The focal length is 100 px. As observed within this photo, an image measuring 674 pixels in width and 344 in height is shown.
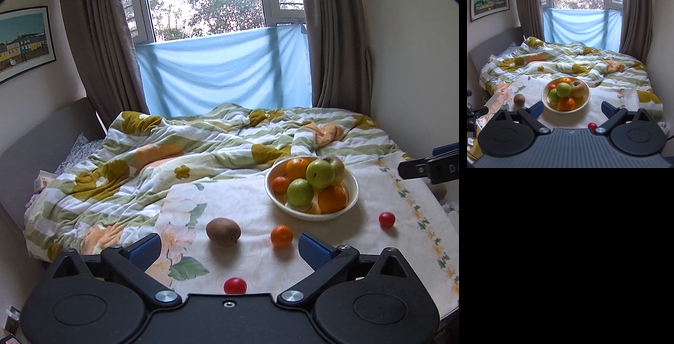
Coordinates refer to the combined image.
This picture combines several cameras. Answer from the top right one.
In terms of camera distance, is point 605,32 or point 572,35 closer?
point 605,32

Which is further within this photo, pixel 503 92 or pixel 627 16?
pixel 627 16

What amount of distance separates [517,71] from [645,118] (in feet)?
3.587

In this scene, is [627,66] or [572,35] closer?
[627,66]

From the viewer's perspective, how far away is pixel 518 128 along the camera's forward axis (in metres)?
0.052

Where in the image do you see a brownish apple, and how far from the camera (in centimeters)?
(578, 88), 35.1 centimeters

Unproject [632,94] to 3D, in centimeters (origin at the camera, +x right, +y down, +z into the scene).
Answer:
(28.1, 6.9, 37.7)

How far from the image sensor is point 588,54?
1.121m

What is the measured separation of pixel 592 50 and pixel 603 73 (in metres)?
0.518

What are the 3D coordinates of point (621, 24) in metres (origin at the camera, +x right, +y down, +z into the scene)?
(0.752, -0.837, 1.134)

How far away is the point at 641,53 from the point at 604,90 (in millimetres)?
1175

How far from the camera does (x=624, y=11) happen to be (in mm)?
875

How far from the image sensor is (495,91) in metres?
0.714

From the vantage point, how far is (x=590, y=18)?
1242 millimetres

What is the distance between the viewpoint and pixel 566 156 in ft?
0.118

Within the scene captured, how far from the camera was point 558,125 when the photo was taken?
0.302 m

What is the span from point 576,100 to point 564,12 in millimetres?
1482

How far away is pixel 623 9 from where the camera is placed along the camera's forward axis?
2.856 feet
